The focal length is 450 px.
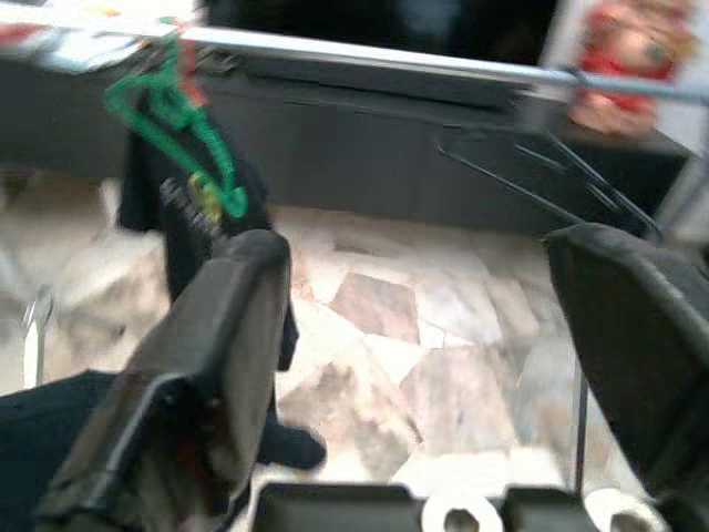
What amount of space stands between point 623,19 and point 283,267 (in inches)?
60.14

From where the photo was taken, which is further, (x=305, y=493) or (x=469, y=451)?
(x=469, y=451)

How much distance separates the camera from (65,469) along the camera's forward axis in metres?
0.050

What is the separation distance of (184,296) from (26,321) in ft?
3.144

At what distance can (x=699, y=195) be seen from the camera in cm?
71.7

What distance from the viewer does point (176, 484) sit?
0.059 m

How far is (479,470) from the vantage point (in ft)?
3.326

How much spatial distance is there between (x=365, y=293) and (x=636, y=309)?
4.550ft

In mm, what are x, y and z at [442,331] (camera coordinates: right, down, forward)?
(264, 219, 1355)

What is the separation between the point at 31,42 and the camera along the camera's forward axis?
45.39 inches

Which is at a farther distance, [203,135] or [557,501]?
[203,135]

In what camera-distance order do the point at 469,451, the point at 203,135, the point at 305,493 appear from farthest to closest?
1. the point at 469,451
2. the point at 203,135
3. the point at 305,493

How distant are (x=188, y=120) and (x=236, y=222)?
0.448ft

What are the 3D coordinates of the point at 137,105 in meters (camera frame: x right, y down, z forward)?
(-0.294, -0.208, 0.600)

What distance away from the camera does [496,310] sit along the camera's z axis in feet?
4.825

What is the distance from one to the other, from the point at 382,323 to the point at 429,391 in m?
0.265

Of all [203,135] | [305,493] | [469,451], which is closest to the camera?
[305,493]

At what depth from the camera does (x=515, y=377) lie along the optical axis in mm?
1250

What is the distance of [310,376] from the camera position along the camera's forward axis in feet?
3.797

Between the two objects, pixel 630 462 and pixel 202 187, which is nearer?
pixel 630 462

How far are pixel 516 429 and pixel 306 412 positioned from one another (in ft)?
1.731

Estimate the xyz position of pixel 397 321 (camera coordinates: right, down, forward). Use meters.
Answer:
(0.127, 0.189, 1.364)

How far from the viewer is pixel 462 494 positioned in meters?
0.053
